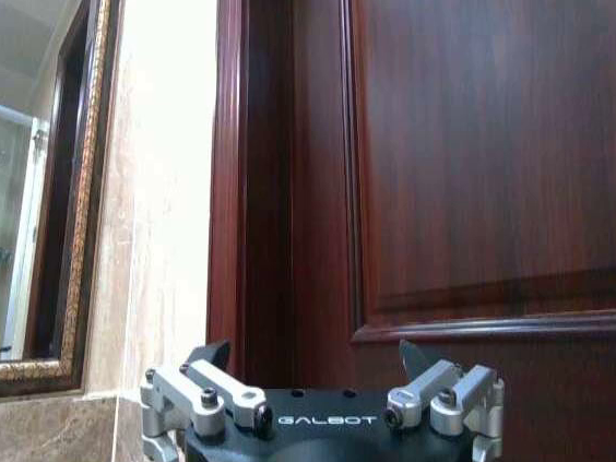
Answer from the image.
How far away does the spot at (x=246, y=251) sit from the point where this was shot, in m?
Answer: That's 0.544 m.
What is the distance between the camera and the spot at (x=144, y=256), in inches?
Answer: 31.0 in.
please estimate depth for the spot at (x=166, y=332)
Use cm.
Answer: 66.7 cm.
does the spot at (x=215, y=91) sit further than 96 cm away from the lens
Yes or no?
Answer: No.
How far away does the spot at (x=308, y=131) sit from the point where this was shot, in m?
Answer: About 0.625 m.
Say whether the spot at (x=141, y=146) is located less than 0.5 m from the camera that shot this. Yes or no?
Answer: No.
